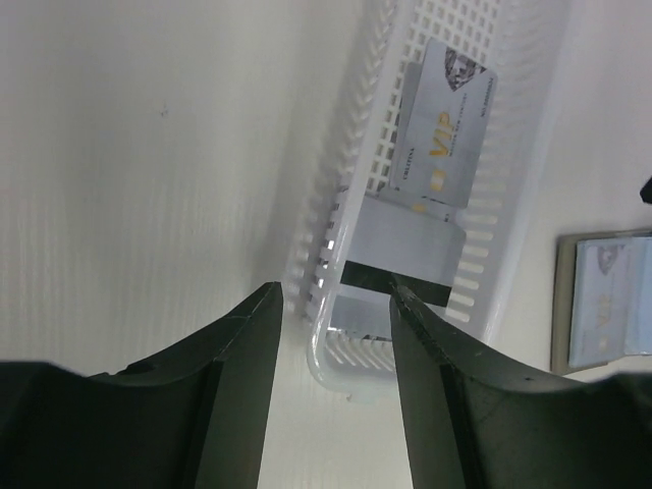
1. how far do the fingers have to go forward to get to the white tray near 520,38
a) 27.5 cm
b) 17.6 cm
b)
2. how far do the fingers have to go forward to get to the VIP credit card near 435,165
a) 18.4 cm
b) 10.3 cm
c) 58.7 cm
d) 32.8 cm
b)
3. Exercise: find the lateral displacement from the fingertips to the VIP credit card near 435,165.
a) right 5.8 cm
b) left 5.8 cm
a)
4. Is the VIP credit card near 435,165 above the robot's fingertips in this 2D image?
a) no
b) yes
b)
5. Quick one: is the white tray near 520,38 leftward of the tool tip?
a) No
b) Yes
a)
